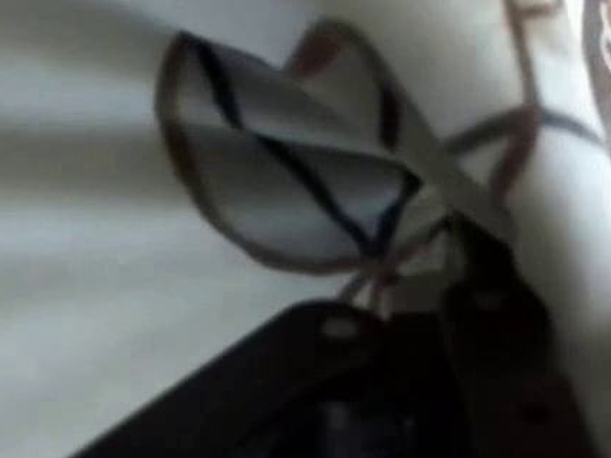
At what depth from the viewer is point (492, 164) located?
12.2cm

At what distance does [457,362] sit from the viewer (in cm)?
11.0

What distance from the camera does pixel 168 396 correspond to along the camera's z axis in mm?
110

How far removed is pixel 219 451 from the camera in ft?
0.330

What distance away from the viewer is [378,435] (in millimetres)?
123

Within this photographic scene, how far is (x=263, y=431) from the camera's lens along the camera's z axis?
0.104 m

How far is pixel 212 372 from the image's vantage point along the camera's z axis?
114 millimetres

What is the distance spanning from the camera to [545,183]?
120 millimetres

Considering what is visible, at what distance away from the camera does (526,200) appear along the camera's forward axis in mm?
121
